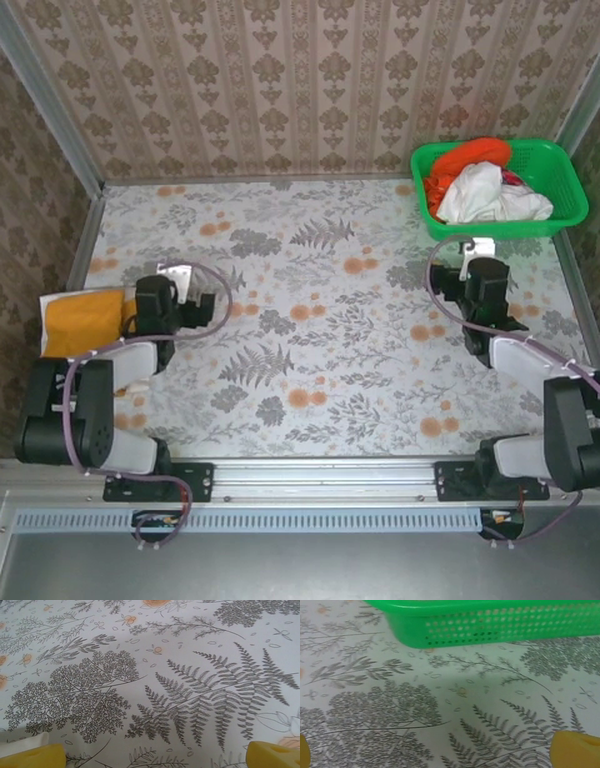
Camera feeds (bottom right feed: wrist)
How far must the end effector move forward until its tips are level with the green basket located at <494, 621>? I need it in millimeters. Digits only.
152
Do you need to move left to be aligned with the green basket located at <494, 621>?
No.
